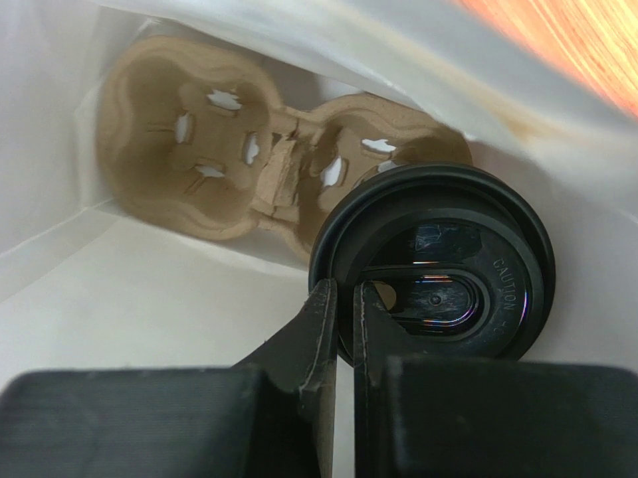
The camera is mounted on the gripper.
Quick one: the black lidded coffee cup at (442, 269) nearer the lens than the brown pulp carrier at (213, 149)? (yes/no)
yes
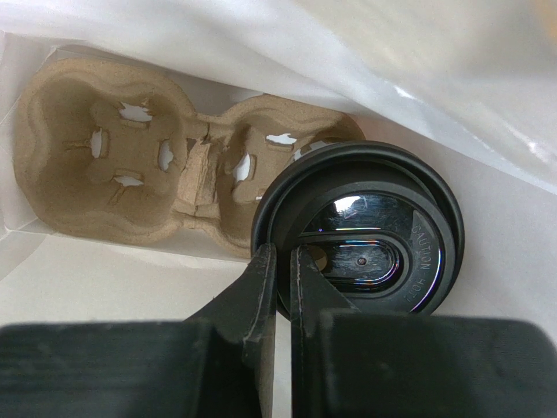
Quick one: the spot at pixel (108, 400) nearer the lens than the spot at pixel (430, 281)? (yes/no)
yes
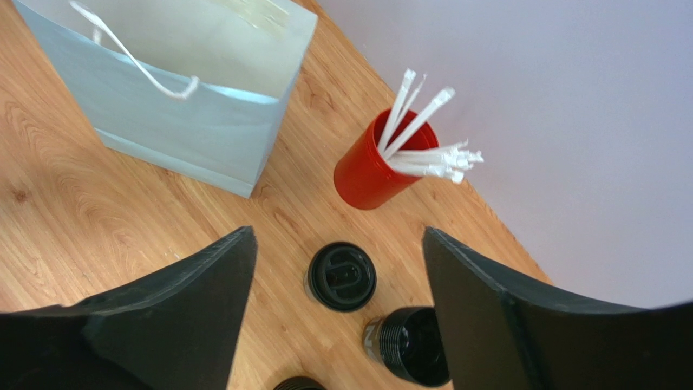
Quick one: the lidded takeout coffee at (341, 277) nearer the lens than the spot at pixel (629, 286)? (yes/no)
yes
